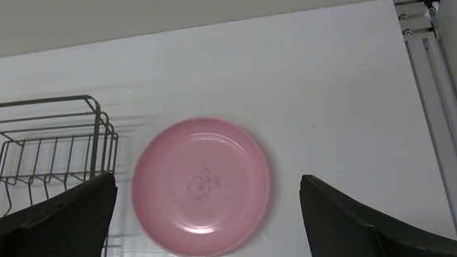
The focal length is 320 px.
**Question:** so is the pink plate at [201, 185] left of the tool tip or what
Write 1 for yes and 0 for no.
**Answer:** 1

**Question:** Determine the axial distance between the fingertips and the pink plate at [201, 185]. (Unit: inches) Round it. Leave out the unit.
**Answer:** 7

